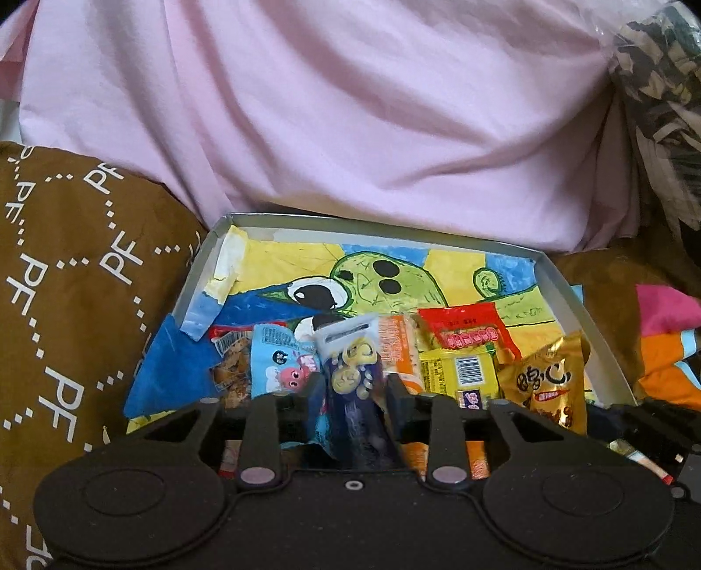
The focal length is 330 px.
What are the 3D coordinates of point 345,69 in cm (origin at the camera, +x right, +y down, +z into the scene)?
(-0.8, -21.9, 25.2)

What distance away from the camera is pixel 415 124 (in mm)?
286

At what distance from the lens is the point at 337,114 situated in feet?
0.894

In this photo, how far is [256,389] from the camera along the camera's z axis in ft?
0.524

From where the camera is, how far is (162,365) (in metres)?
0.169

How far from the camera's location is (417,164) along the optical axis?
0.299 meters

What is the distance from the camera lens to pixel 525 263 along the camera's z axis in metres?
0.342

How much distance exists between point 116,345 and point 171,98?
0.211m

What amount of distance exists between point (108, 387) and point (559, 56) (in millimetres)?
573

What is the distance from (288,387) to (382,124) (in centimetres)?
25.6

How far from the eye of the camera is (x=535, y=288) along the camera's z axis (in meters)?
0.329

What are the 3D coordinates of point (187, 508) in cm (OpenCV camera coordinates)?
(-3.0, 3.8, 4.5)

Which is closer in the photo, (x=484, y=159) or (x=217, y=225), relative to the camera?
(x=217, y=225)

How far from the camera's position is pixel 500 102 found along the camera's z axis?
28.8 cm

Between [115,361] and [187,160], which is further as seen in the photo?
[187,160]

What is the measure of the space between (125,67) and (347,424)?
1.140ft

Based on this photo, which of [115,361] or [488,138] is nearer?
[115,361]

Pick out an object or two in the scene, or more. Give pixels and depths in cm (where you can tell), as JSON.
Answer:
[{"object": "pink sheet", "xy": [351, 110], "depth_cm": 27.5}, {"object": "blue packet", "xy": [285, 360], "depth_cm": 18.4}, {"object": "yellow packet", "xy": [459, 373], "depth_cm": 20.4}, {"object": "brown patterned pillow", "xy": [66, 285]}, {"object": "red packet", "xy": [468, 333], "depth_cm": 25.2}, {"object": "shallow white box", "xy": [561, 284], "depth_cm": 30.2}]
